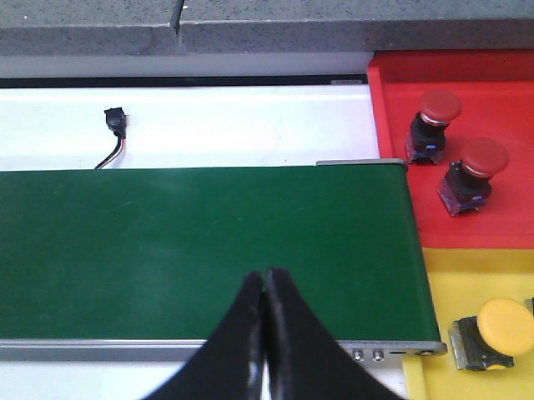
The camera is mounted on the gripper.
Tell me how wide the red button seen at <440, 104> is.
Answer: 3.5 centimeters
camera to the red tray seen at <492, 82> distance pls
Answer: 49.0 centimeters
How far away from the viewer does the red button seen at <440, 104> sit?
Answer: 37.8 centimeters
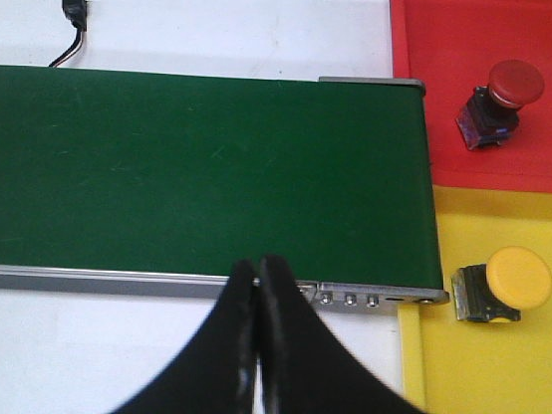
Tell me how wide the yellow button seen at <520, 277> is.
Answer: 3.7 centimeters
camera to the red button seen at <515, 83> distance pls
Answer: 35.5 centimeters
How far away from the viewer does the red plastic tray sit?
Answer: 48.6 centimeters
